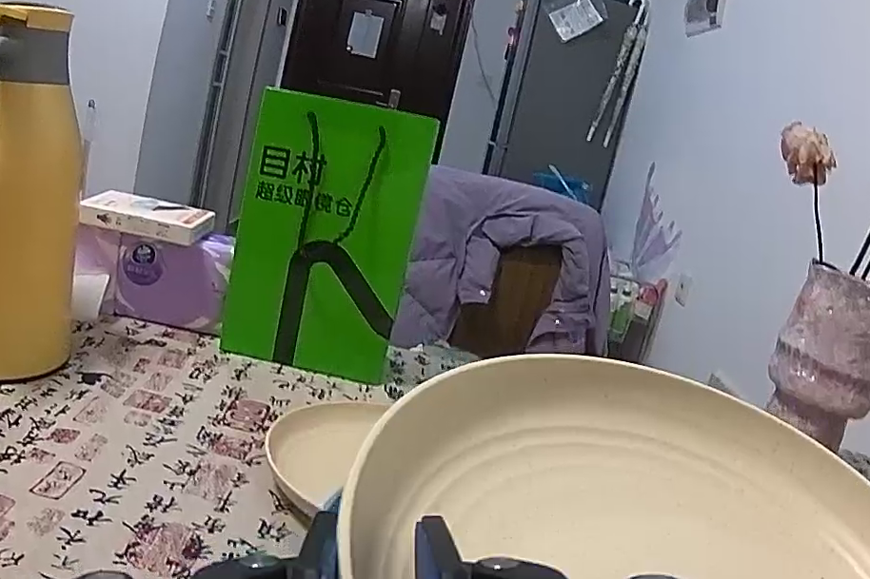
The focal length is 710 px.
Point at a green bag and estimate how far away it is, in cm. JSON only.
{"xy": [330, 238], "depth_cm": 69.6}
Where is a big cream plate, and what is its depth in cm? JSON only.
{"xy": [625, 475], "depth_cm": 21.8}
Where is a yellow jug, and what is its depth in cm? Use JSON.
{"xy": [2, 200], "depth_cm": 49.8}
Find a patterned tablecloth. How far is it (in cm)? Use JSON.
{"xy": [7, 485], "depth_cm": 42.6}
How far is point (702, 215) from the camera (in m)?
2.017
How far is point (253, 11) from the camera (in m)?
3.957
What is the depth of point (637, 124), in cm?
284.0
